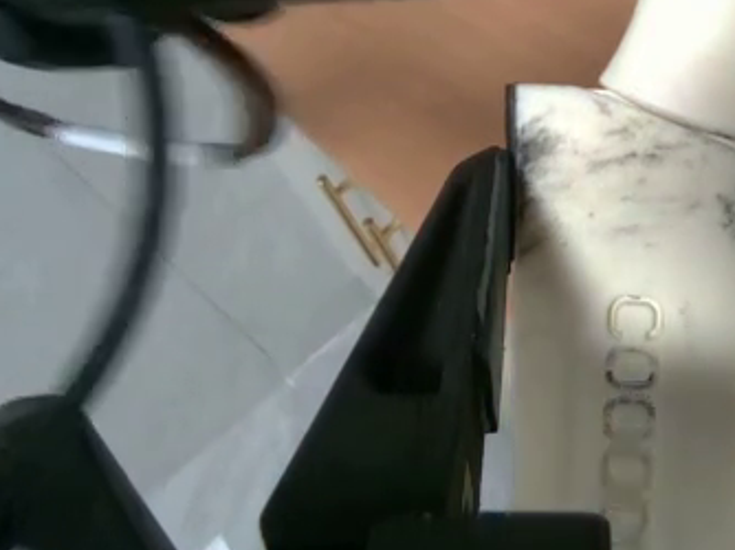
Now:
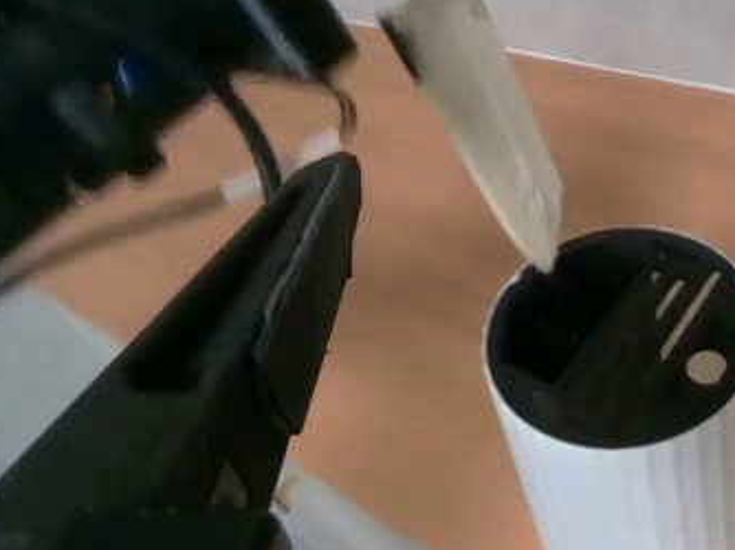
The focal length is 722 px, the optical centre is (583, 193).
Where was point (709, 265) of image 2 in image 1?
out of view
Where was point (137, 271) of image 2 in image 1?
[295, 41]
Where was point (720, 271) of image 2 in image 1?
out of view
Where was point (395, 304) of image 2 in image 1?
hidden
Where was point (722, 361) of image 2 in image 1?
out of view
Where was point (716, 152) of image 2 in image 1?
out of view
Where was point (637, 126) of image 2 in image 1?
out of view
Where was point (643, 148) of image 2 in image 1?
out of view
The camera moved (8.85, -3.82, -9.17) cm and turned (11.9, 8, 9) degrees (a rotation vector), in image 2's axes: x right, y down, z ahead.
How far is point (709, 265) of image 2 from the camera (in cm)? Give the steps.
Match in image 1: out of view, so can't triangulate
Depth ≈ 40.5 cm
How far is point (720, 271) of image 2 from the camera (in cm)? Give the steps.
Match in image 1: out of view, so can't triangulate
Depth ≈ 40.0 cm
